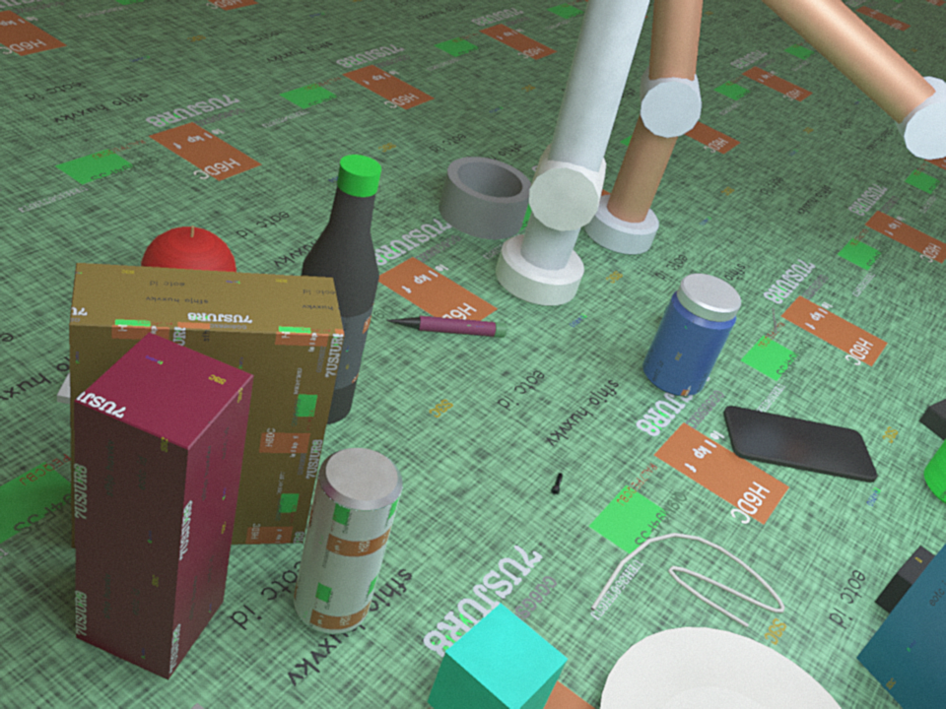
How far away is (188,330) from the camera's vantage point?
0.61 metres

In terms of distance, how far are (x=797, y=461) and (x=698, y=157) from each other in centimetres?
62.3

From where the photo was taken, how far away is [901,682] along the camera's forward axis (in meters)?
0.77

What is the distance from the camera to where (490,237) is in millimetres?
1147

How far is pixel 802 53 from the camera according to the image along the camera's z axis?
1918 mm

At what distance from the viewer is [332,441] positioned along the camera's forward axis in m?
0.85

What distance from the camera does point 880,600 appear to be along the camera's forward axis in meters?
0.84

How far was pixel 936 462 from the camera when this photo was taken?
97.0 cm

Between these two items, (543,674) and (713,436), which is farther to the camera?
(713,436)

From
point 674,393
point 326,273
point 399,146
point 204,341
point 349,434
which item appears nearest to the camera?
point 204,341

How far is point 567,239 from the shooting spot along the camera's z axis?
3.414 feet

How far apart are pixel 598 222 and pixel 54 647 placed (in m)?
0.75

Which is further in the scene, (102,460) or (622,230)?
(622,230)

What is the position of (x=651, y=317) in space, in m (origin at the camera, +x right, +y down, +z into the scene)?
(0.192, -0.040, 1.102)

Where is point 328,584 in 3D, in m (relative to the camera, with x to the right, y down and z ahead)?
(-0.094, 0.149, 0.667)

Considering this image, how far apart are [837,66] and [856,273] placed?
12.70 inches

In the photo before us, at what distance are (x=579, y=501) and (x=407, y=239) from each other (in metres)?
0.39

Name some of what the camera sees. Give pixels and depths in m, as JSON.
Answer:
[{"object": "marker", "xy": [453, 326], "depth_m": 0.987}, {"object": "box", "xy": [156, 499], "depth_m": 0.553}]
